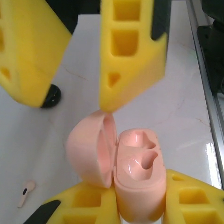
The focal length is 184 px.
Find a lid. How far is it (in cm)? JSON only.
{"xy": [89, 152], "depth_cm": 6.2}
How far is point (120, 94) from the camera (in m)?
0.07
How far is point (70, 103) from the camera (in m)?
0.33
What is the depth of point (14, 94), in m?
0.08
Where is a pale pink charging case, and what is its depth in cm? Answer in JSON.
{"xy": [138, 168], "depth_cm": 7.6}
